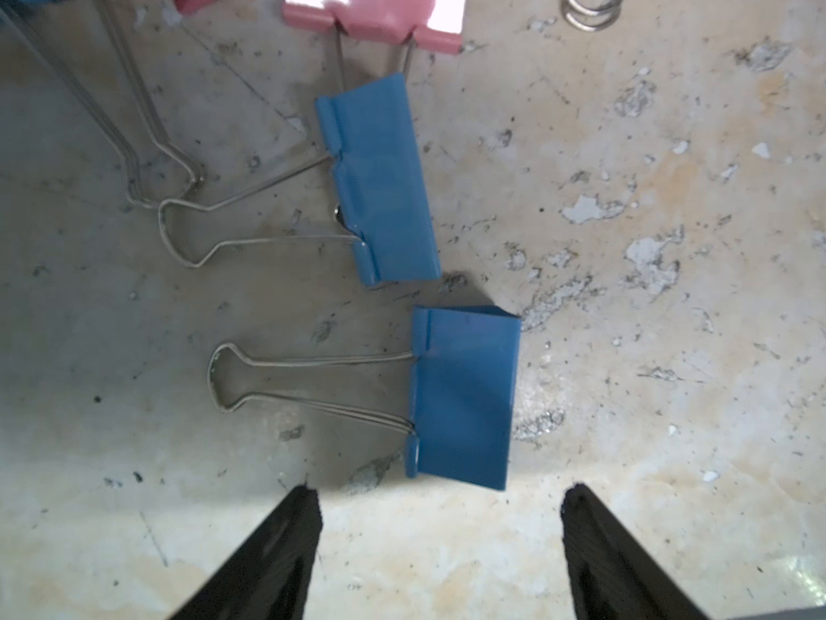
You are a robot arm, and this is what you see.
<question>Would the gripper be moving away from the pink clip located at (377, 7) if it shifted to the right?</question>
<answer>Yes.</answer>
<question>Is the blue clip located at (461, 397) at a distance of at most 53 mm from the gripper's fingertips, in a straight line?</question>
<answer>Yes.</answer>
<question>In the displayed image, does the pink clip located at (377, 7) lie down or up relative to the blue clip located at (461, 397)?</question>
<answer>Up.</answer>
